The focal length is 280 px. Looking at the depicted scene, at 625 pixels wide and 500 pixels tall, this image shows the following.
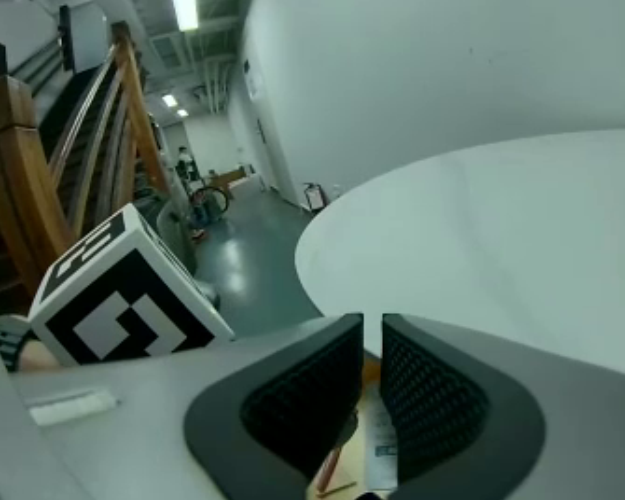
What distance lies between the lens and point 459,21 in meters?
0.474

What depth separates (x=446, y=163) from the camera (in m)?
0.453

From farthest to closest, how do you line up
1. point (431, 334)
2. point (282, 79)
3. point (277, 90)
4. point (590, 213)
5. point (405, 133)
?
point (277, 90) > point (282, 79) > point (405, 133) > point (590, 213) > point (431, 334)

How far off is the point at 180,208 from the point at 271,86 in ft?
5.096

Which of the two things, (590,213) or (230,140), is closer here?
(590,213)

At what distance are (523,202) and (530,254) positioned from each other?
10.1cm

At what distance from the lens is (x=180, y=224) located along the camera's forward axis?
8.062ft

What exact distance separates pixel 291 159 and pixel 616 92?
8.062 ft

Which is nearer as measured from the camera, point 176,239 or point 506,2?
point 506,2

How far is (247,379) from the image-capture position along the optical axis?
0.257ft

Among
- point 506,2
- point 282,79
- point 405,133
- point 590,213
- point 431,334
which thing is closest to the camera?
point 431,334

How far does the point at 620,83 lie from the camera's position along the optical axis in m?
0.242

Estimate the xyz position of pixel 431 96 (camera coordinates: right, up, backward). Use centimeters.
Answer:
(33.8, 44.4, -69.0)

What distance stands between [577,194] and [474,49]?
510 mm

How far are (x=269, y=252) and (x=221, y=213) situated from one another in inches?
70.43

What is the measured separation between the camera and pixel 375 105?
38.48 inches

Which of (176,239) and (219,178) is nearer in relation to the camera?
(176,239)

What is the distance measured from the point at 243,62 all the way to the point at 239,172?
1.780m

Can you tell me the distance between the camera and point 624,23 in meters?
0.180

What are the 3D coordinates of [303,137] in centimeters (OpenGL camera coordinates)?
(-8.9, 80.9, -196.7)

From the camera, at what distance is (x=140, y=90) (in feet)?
7.512

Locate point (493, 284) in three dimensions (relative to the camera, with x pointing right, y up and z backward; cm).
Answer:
(12.3, -2.9, -17.4)

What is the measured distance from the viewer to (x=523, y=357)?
0.227 feet
